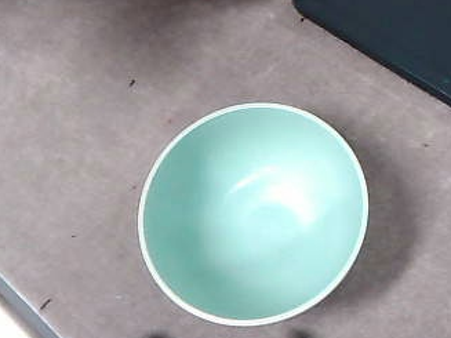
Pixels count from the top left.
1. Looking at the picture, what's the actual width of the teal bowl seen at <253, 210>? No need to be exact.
0.12 metres
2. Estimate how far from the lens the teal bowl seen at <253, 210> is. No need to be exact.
0.37 metres
